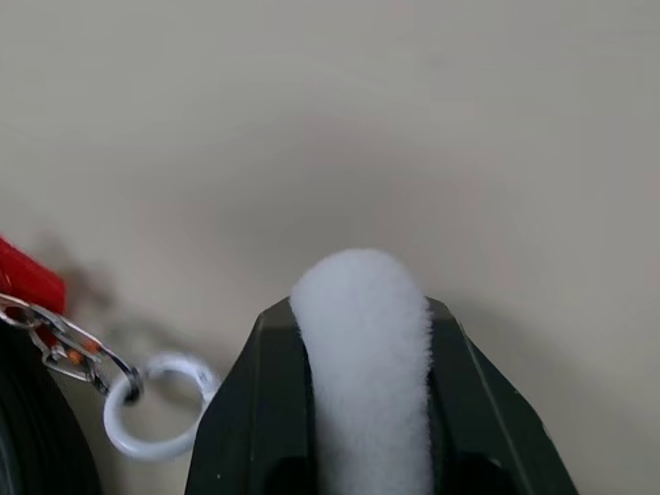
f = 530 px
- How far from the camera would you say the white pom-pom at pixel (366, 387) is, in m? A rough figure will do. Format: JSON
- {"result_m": 0.07}
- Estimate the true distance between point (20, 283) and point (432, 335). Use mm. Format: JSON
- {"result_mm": 89}
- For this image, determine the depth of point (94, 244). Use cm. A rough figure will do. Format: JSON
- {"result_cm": 12}
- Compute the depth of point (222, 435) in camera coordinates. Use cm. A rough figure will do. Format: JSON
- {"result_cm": 6}
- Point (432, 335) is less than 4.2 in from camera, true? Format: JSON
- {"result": true}
